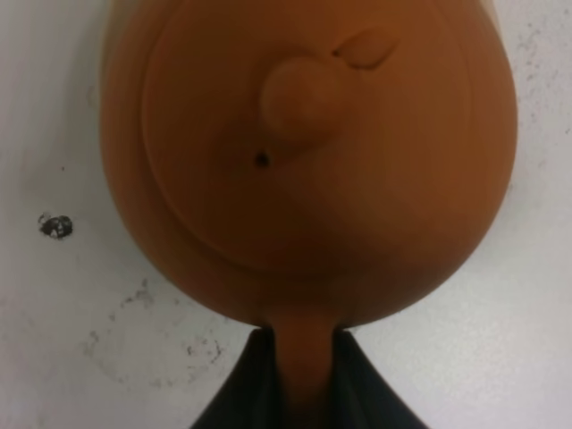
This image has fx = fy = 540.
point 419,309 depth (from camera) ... 16 centimetres
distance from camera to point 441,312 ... 16 centimetres
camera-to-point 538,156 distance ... 16 centimetres
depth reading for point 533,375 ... 16 centimetres
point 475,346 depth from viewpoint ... 16 centimetres
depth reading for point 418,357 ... 17 centimetres
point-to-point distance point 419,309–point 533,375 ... 4 centimetres
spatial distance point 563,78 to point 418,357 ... 9 centimetres
